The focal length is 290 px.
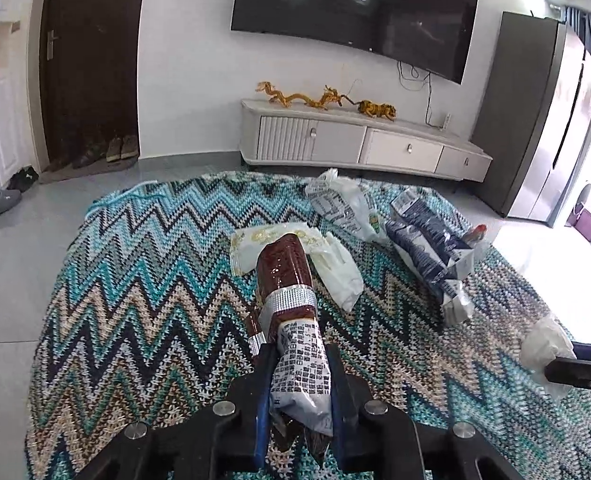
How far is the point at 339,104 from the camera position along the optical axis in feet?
5.09

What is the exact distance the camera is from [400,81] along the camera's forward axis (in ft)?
5.34

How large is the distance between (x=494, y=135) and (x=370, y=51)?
120.1cm

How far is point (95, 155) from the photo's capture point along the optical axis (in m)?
1.63

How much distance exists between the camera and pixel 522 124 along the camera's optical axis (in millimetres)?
1517

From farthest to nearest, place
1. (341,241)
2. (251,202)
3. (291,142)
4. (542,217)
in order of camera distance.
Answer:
1. (542,217)
2. (291,142)
3. (251,202)
4. (341,241)

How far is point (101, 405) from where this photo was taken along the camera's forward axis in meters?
0.14

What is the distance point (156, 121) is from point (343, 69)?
109.6cm

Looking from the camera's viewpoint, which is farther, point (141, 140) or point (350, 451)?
point (141, 140)

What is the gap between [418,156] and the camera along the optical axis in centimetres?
168.4

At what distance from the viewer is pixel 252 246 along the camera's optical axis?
0.28m

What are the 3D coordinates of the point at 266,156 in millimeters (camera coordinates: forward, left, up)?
(1425, 144, 425)

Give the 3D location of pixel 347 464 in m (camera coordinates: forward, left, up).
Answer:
(0.058, -0.014, -0.057)

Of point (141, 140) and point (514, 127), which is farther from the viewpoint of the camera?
point (514, 127)

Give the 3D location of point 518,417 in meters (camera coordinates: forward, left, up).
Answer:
(0.164, -0.201, -0.148)

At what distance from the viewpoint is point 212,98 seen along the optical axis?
1.42m

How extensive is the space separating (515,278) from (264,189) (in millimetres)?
387

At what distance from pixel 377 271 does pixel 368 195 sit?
98 mm

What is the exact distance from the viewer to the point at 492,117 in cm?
177.8

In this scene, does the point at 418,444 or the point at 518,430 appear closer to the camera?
the point at 418,444

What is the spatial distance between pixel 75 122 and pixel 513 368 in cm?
262.1

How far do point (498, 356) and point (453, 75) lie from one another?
209.2 centimetres

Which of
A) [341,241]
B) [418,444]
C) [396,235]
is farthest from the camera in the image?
[341,241]
